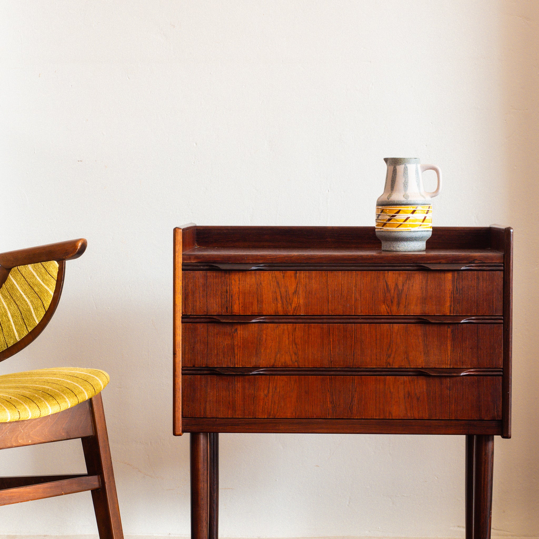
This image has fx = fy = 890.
distance from the top drawer seen at (342,292) to the cabinet side panel seen at (507,332)? [feet] Format: JSON

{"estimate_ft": 1.1}

From the camera, how far is the cabinet side panel seen at (507,332)? [feet] Format: JSON

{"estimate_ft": 5.7}

Give me the longest visible dimension of the cabinet side panel seen at (507,332). [feet] Format: JSON

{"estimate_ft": 1.3}

From the camera, how far is the ceramic pitcher? [feet] Format: JSON

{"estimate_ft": 6.0}

Report the longest visible dimension of the ceramic pitcher. [feet] Format: JSON

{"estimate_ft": 0.6}

